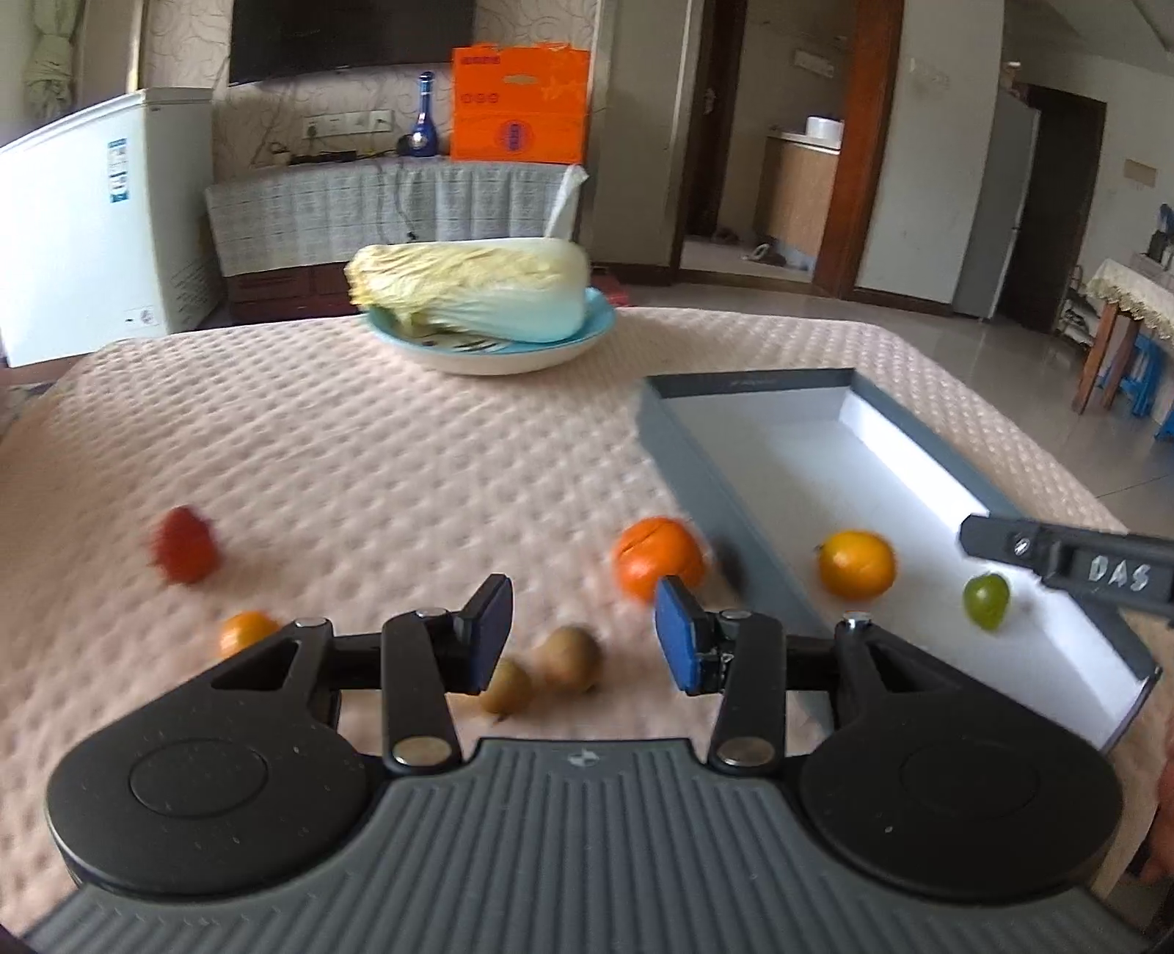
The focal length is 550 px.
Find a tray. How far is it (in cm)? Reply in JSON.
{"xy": [776, 461], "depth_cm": 33.0}
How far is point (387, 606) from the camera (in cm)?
21.9
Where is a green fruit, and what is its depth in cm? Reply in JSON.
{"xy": [988, 594], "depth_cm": 21.3}
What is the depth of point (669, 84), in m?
1.749
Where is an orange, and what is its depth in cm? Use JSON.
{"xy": [654, 548], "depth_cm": 22.5}
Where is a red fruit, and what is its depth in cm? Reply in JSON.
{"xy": [185, 551], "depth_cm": 19.9}
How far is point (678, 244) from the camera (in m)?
2.184
